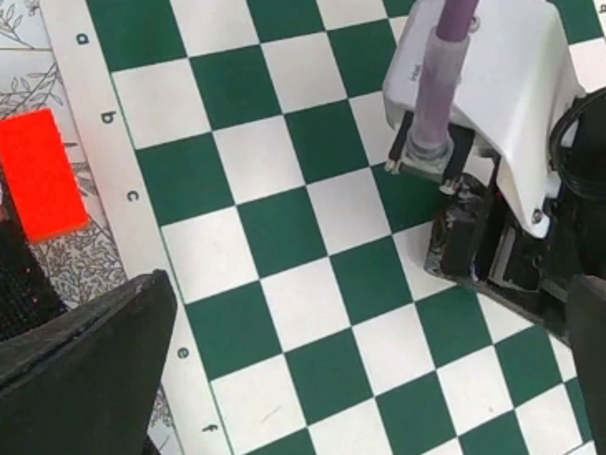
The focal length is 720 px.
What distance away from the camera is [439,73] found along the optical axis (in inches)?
7.06

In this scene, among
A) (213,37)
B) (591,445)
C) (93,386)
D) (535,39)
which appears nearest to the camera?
(93,386)

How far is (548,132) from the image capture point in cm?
23.4

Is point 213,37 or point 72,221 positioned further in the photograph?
point 213,37

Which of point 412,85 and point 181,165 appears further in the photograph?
point 181,165

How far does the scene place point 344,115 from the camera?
36.9 cm

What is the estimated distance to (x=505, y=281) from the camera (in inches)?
9.56

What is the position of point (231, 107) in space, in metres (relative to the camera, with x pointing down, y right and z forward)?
(-0.059, -0.034, 0.350)

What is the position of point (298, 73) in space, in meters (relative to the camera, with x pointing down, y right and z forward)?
(-0.078, -0.002, 0.363)

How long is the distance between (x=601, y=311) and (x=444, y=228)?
0.788 feet

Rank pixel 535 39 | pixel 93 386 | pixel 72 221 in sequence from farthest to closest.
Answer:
pixel 72 221, pixel 535 39, pixel 93 386

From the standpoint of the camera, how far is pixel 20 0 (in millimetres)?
326

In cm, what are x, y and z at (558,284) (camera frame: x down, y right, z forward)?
(2.1, 9.2, 24.9)

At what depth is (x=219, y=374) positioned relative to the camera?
0.34 m

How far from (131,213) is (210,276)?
4.5cm

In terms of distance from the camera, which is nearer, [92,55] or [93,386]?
[93,386]

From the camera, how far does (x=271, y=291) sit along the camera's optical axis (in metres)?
0.35

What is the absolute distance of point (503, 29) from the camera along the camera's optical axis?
211mm

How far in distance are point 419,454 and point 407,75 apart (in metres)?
0.22

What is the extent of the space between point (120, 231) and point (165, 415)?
0.08 meters

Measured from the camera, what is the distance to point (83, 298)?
322mm

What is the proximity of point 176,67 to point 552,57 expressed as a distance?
0.618ft

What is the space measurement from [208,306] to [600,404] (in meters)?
0.23
